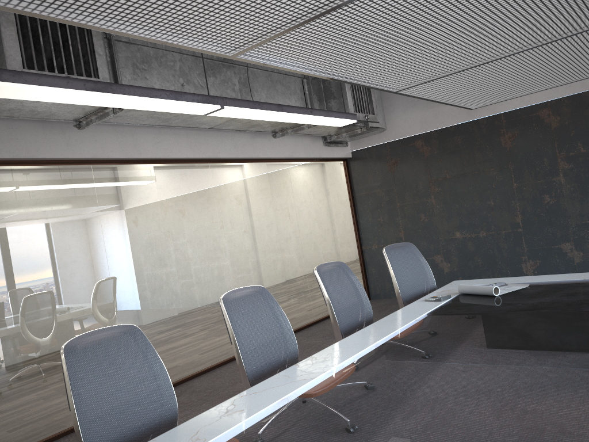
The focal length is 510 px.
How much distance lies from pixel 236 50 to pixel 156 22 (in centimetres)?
48

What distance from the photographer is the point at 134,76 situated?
4.25 meters

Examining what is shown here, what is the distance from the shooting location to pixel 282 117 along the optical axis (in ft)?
14.9

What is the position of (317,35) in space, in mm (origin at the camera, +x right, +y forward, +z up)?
(105, 2290, 830)

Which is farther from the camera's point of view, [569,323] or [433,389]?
[569,323]

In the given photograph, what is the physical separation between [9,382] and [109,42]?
2.87 m

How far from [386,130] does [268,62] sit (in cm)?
595

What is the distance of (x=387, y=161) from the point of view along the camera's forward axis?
8.24 m

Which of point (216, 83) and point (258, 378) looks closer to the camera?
point (258, 378)

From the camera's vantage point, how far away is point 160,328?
17.6ft

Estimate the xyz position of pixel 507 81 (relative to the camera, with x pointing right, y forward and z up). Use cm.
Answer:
(165, 396, 108)

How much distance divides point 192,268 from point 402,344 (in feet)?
11.4

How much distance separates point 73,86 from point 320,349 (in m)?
4.10

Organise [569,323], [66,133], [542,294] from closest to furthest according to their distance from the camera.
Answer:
[569,323]
[542,294]
[66,133]

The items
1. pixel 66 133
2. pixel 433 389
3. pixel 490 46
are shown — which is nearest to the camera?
pixel 433 389

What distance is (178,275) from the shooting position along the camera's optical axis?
18.5ft

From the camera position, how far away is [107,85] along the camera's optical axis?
123 inches

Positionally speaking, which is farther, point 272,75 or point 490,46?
point 272,75

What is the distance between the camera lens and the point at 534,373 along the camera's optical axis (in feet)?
6.73

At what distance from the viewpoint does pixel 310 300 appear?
293 inches

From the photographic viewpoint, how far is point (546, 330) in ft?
8.57

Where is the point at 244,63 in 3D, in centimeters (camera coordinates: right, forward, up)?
(-53, 534, 165)

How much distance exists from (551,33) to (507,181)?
4.59 m
